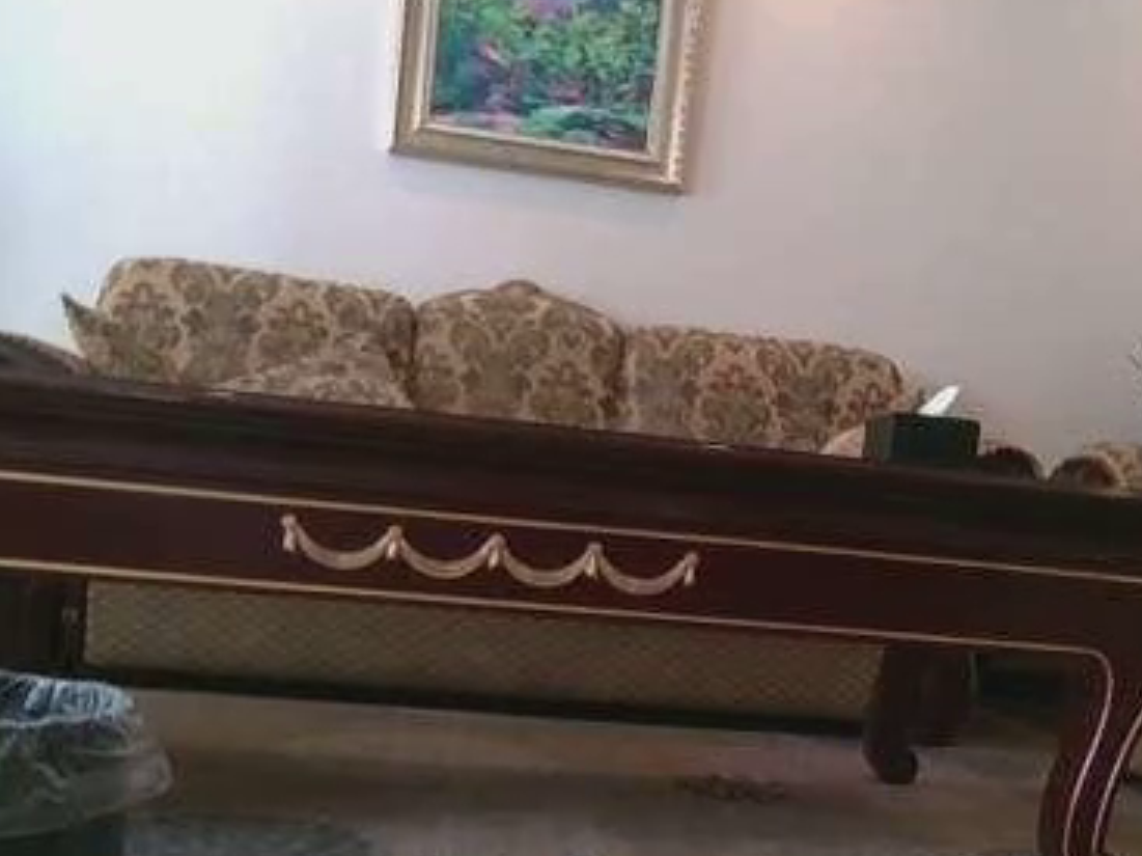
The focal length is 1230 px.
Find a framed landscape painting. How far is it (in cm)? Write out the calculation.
Pixel: (549, 42)
Opposite edges: (406, 28), (692, 69)
Span in the image = √((692 - 406)² + (69 - 28)²) = 289 px
Physical span ≈ 78.4 cm
Distance = focal length · physical span / span in the image = 1230 · 78.4 / 289 = 333.7 cm
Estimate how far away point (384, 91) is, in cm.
327.1
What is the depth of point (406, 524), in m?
1.329
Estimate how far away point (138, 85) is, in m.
3.166
